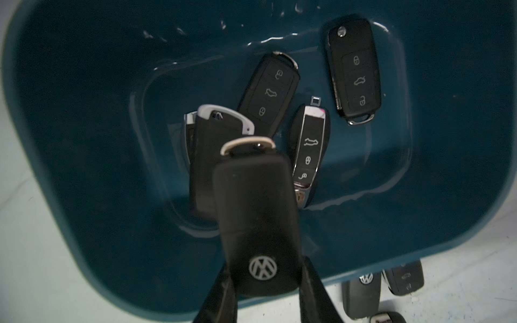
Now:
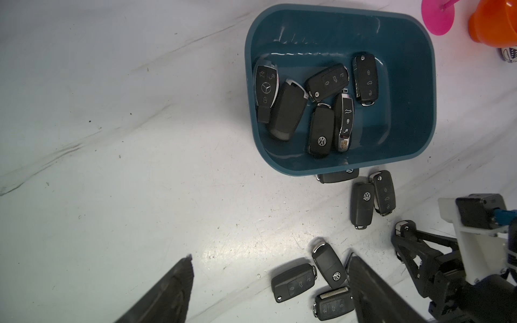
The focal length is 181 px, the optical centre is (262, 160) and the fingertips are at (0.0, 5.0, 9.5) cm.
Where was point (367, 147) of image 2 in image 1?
[356, 198]
